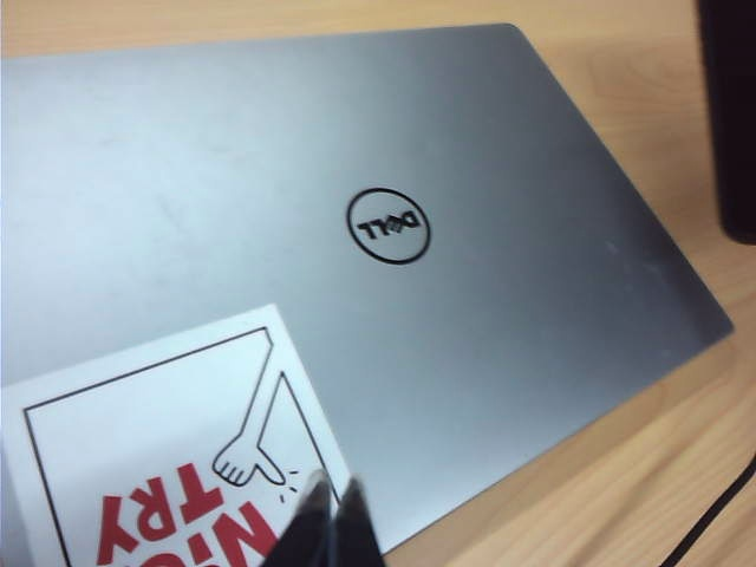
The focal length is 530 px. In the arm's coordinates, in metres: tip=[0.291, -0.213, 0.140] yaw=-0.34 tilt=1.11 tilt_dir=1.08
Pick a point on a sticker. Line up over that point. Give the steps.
Sticker: at (169, 451)
Going straight down, the gripper lands at: (273, 557)
Error right in the picture ~ -0.036 m
Error up in the picture ~ 0.027 m
Picture right, in the arm's axes = (cos(yaw), sin(yaw)) = (cos(-0.34), sin(-0.34)) = (0.943, -0.333)
Picture up, in the arm's axes = (-sin(yaw), cos(yaw)) = (0.333, 0.943)
Move = error right * picture right + error up * picture up = -0.036 * (0.943, -0.333) + 0.027 * (0.333, 0.943) = (-0.025, 0.037) m
New position = tip + move = (0.291, -0.213) + (-0.025, 0.037) = (0.266, -0.176) m
Distance to move = sqrt((-0.025)**2 + 0.037**2) = 0.045 m
Already lined up (within 0.02 m)? 0.045 >= 0.02, so no
